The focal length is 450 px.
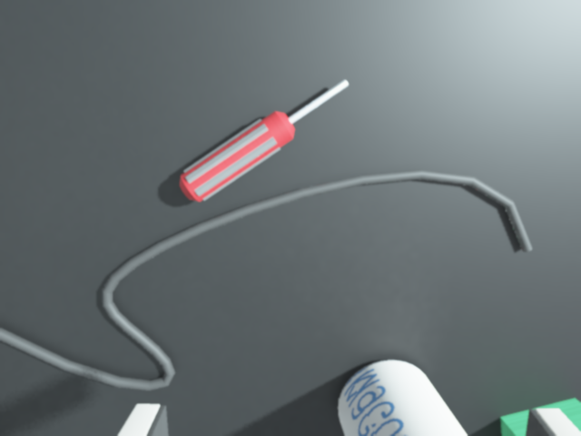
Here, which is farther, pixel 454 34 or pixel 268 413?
pixel 268 413

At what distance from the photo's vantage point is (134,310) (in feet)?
0.731

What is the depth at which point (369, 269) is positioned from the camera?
233mm

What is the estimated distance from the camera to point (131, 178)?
207 millimetres

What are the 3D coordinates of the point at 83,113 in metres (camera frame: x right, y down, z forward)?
(-0.090, -0.045, 0.198)

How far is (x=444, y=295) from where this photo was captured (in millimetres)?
241

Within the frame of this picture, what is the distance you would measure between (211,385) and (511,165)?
7.51 inches

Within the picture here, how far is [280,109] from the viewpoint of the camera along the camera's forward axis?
208 mm

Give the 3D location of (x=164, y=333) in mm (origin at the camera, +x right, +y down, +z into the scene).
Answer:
(-63, 58, 228)

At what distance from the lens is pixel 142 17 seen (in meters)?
0.192

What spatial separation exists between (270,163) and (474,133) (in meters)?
0.101

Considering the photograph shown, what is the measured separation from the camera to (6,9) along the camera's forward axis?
0.185 metres

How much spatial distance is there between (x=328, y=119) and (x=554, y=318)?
17.0 centimetres

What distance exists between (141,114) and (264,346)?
0.424 feet

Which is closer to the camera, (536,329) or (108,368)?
(108,368)

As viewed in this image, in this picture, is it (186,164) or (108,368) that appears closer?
(186,164)

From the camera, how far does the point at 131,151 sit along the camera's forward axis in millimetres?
204

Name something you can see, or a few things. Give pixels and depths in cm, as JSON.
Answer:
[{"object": "screwdriver", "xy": [244, 151], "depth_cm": 19.5}]
